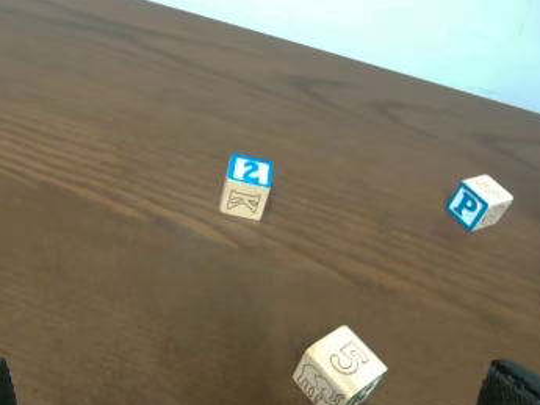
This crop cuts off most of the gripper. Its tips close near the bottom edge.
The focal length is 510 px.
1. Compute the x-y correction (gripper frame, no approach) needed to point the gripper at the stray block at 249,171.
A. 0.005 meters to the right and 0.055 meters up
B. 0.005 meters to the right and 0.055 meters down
B
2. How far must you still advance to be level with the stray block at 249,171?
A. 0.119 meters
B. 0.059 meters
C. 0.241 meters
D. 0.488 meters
C
